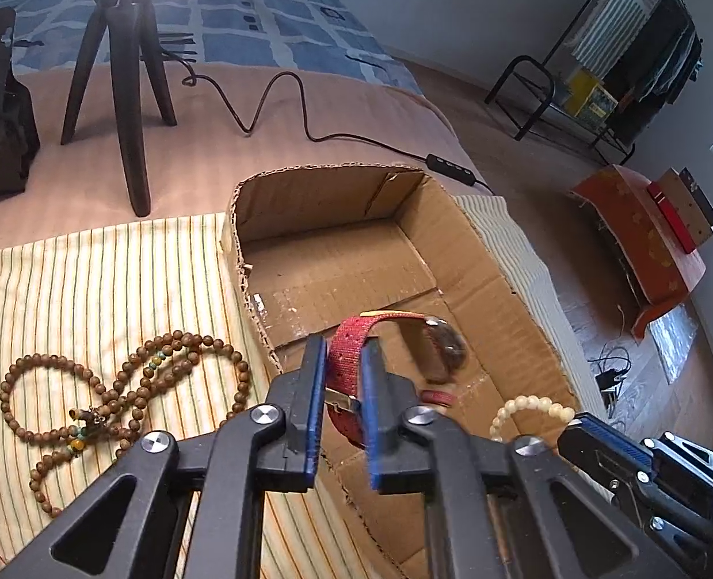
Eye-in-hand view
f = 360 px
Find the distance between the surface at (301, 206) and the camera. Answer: 0.242 meters
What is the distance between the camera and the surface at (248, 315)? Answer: 0.161 meters
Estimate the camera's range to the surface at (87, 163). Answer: 0.224 meters
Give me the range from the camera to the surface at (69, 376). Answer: 0.153 meters
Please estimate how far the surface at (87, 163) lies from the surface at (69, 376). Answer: 0.185 meters
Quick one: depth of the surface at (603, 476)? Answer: 0.113 meters
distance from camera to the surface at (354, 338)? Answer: 0.121 meters
